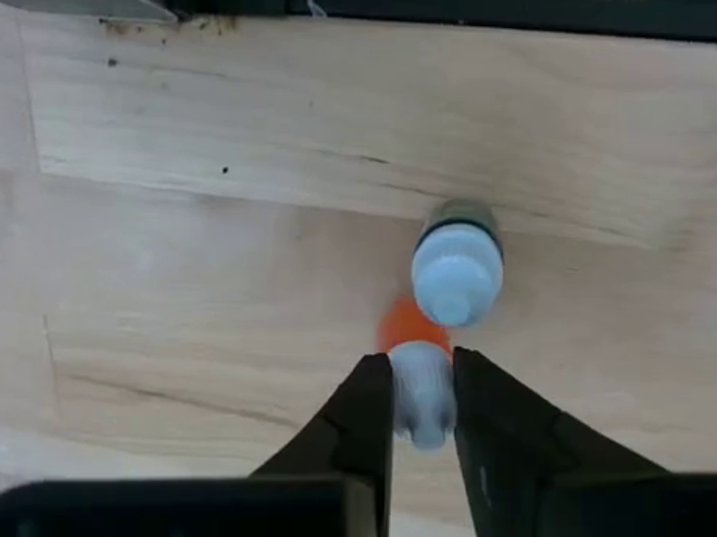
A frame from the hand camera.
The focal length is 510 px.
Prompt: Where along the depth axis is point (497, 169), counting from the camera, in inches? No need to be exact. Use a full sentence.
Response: The camera is separated from point (497, 169) by 5 in.

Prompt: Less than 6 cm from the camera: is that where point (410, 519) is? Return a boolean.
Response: False

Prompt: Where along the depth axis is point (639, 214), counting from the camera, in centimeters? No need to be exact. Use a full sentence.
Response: From where the picture was taken, point (639, 214) is about 12 cm away.

